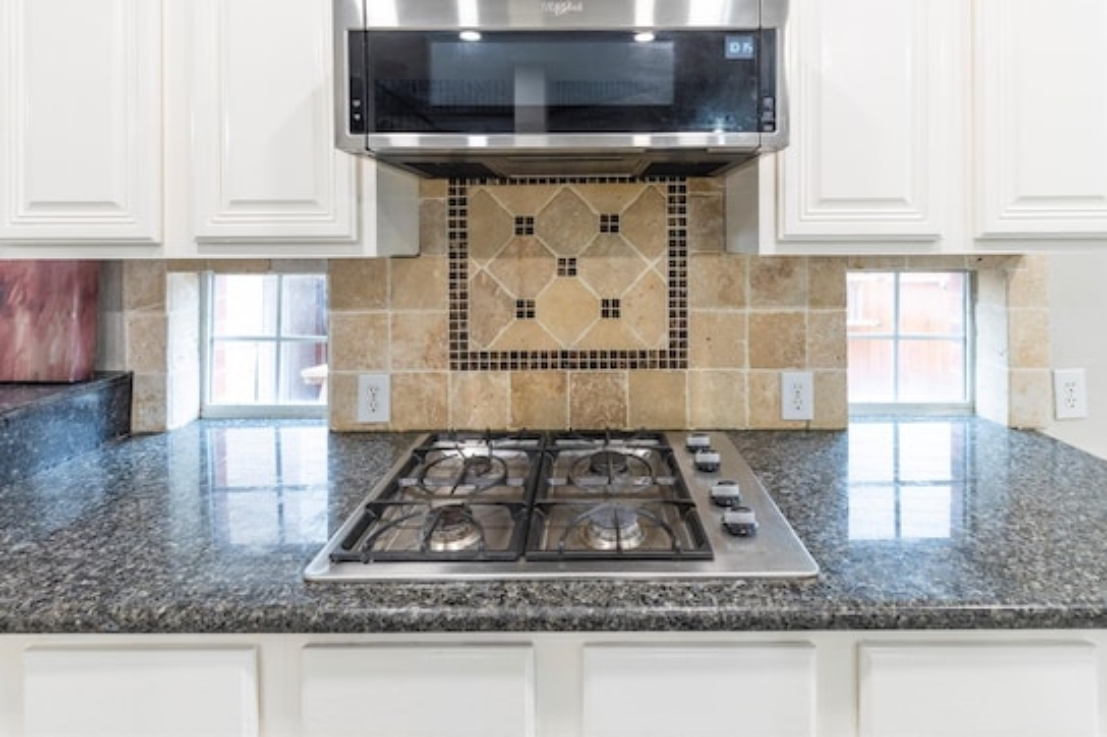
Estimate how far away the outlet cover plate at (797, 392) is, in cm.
161.9
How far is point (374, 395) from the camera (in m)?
1.627
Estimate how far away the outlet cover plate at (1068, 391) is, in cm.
162.7
